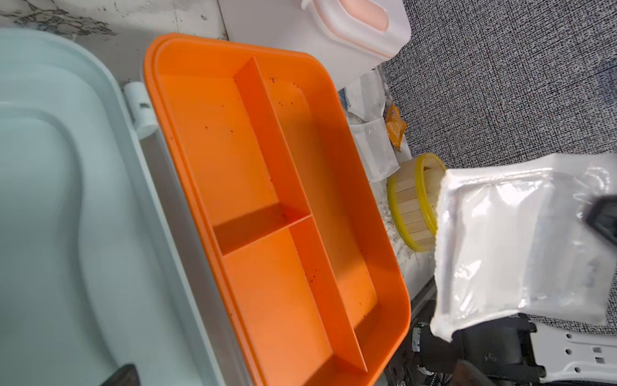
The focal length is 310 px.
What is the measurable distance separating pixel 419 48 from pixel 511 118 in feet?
0.785

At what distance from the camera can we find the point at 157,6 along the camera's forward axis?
30.1 centimetres

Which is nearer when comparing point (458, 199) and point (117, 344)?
point (117, 344)

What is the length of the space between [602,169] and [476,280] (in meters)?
0.077

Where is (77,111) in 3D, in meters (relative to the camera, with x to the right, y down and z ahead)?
(-0.101, -0.033, 0.130)

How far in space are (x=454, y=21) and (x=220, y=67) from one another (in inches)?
25.83

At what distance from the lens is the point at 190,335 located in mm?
133

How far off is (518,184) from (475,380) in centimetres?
11.6

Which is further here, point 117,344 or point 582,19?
point 582,19

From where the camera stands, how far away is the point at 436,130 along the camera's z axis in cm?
73.2

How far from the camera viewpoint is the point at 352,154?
0.817ft

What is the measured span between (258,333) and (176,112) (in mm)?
122

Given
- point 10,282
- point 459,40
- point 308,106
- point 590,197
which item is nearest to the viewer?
point 10,282

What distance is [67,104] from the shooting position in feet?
0.422

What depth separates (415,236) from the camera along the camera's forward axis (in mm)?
540

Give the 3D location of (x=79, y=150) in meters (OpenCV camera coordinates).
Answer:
(-0.099, -0.017, 0.128)

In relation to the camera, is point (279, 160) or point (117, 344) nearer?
point (117, 344)

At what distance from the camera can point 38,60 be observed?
12.2 cm

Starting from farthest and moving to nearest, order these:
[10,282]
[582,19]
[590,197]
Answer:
[582,19], [590,197], [10,282]

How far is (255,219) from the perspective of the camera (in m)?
0.191

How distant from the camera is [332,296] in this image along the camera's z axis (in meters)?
0.196

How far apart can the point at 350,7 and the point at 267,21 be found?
0.088m

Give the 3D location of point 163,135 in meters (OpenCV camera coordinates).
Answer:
(-0.066, -0.024, 0.137)
